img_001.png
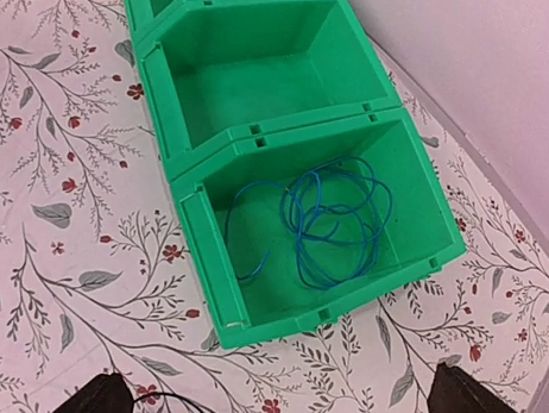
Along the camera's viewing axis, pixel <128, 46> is 13 inches out.
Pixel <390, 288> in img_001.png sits 10 inches from the camera.
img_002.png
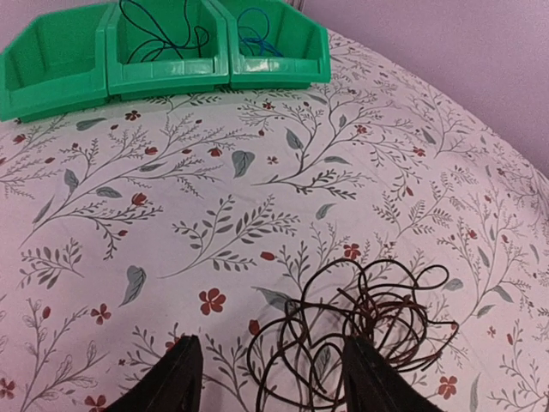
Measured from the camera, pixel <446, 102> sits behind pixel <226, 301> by 11 inches.
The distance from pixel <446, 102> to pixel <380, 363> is 20 inches.
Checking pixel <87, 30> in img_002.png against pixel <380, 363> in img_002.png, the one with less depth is pixel <380, 363> in img_002.png.
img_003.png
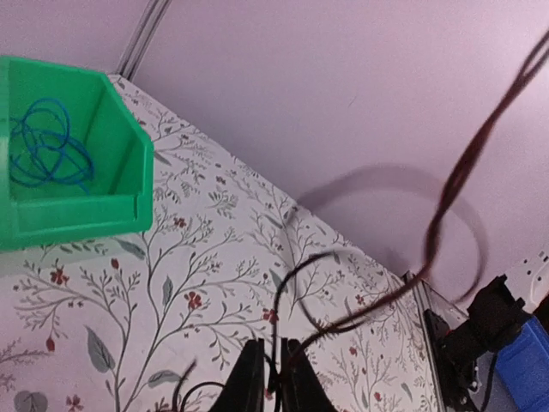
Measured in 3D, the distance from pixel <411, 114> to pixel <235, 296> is 16 inches.
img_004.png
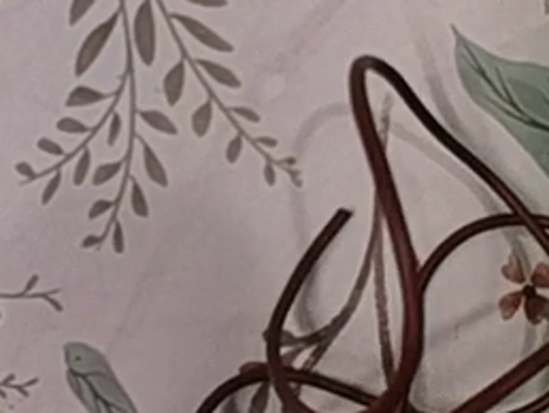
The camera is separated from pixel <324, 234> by 4 inches.
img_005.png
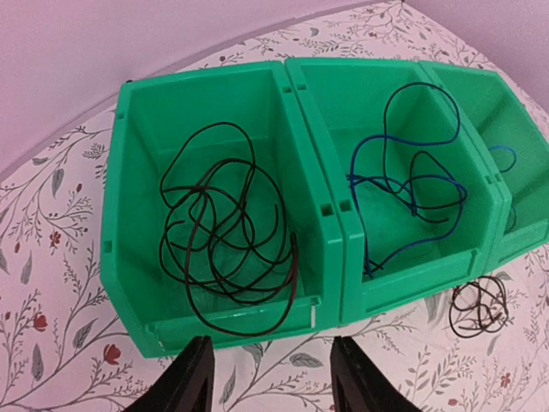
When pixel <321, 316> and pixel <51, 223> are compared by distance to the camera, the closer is pixel <321, 316>.
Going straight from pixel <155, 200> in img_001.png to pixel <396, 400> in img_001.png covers 10 inches.
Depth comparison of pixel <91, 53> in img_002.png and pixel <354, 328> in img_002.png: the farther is pixel <91, 53> in img_002.png.
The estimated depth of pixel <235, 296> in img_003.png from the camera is 10 inches.
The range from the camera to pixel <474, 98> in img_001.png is 16 inches.
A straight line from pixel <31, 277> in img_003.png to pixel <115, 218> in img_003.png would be 3 inches long.
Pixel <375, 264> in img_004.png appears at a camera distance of 4 inches.
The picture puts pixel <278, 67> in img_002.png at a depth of 11 inches.
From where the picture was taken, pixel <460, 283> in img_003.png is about 21 inches away.
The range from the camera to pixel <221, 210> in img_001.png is 12 inches.
